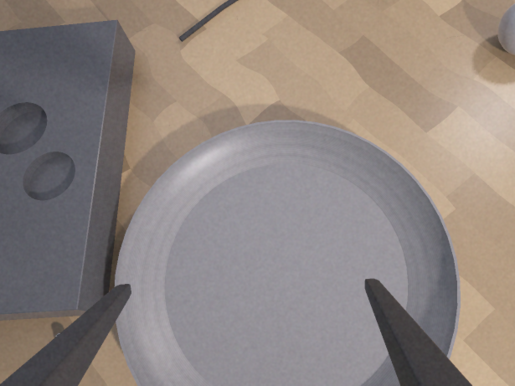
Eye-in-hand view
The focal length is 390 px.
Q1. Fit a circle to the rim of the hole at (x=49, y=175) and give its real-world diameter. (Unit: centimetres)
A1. roughly 3 cm

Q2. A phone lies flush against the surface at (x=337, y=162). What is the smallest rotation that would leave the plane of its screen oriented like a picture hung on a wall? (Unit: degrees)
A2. roughly 57 degrees

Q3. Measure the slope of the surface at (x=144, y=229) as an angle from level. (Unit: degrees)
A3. roughly 45 degrees

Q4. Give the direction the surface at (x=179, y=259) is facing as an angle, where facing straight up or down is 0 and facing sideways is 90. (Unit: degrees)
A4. roughly 0 degrees

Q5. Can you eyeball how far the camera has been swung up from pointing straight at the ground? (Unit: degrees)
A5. roughly 22 degrees

